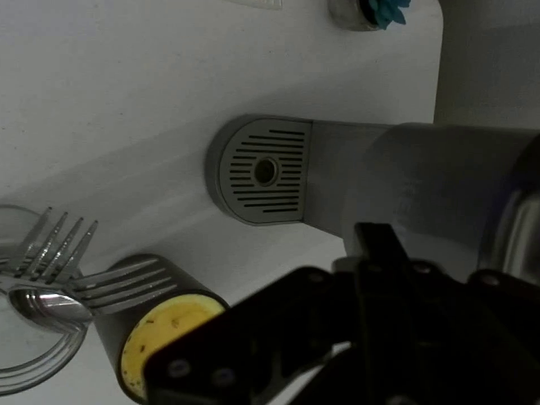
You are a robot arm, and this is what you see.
* **estimated 3D distance, the surface at (48, 40) to the surface at (25, 94):** 1.7 inches
* **the surface at (21, 106) camera depth:** 12.4 inches
* **farther of the surface at (154, 201) and the surface at (395, 172):** the surface at (154, 201)
* **depth reading for the surface at (481, 217):** 7.4 inches
